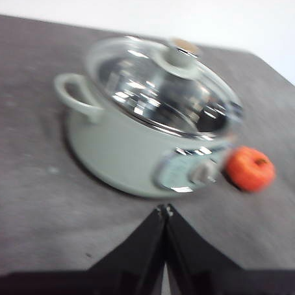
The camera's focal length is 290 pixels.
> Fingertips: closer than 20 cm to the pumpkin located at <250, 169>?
No
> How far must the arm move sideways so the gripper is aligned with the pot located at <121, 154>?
Left by 5.3 cm
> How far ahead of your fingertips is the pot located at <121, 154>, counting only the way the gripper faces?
About 22.4 cm
